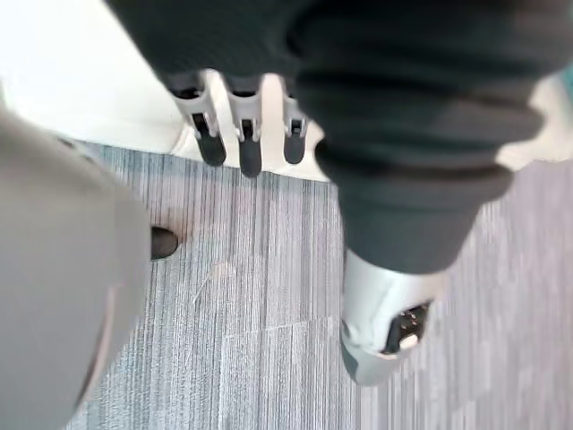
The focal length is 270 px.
Is the spot at pixel 249,260 more in the foreground than the spot at pixel 432,100?
Answer:
no
Check if the spot at pixel 506,368 is closer to camera than the spot at pixel 223,44.
Answer:
no
What depth does the camera see the spot at pixel 351,343 at? Tell me briefly.
Answer:
In this image, the depth of the spot at pixel 351,343 is roughly 74 millimeters.
I want to know how far the spot at pixel 344,402 is from the camera. Tell me briefly.
Answer:
The spot at pixel 344,402 is at a depth of 748 millimeters.
